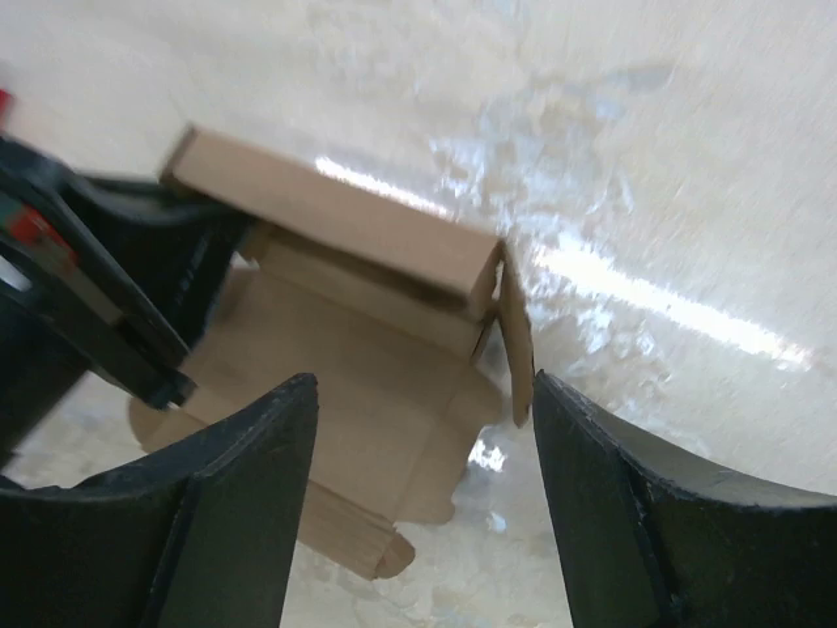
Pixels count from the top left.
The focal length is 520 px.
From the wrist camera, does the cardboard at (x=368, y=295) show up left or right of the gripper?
left

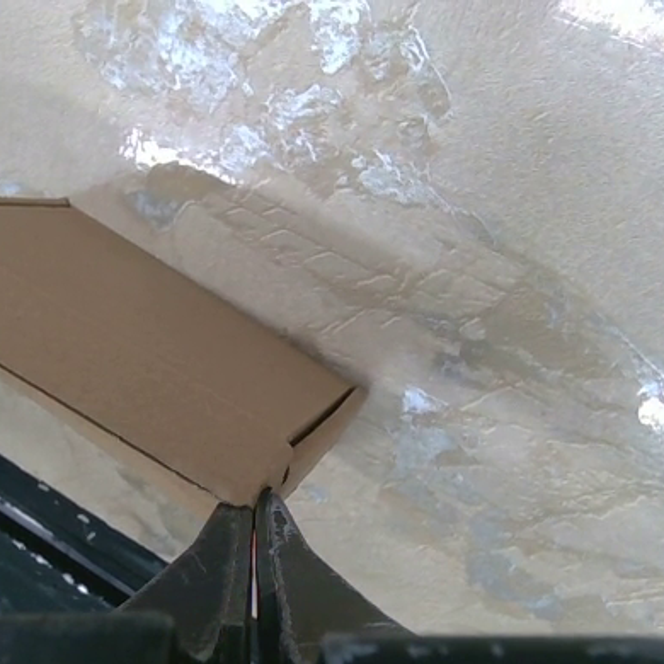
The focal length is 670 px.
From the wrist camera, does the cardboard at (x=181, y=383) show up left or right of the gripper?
left

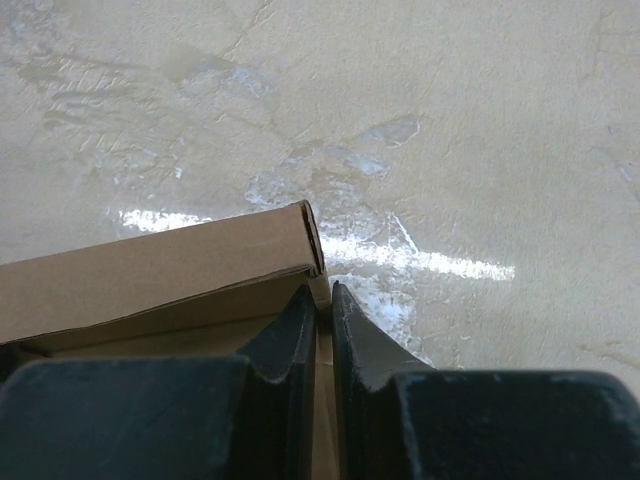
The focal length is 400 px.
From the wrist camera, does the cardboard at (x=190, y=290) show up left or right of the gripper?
left

